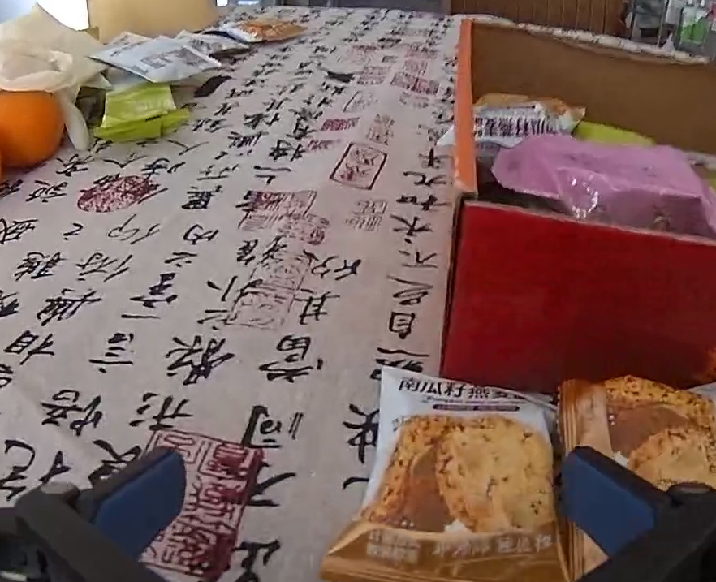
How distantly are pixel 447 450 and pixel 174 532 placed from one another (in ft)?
0.260

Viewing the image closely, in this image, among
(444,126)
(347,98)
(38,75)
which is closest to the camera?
(38,75)

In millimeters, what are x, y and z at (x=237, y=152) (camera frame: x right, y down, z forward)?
(-70, -81, 343)

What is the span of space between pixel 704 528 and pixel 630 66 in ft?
1.079

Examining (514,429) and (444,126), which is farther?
(444,126)

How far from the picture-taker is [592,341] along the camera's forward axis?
17.7 cm

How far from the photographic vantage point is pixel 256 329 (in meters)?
0.223

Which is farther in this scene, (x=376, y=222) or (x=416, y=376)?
(x=376, y=222)

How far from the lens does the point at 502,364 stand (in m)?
0.189

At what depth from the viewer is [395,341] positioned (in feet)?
0.719

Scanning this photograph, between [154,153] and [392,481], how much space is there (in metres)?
0.263

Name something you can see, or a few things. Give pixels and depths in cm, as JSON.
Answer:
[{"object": "red box", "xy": [705, 308], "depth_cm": 16.1}, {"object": "cookie packet", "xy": [462, 494], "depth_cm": 15.1}]

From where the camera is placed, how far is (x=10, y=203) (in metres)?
0.299

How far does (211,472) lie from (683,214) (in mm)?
174

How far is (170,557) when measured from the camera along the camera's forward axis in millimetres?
148

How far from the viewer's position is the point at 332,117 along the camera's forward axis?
0.385 meters

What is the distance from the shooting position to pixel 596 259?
157 millimetres

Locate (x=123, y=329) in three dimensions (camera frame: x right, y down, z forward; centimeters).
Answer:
(-9.0, 1.5, 22.1)
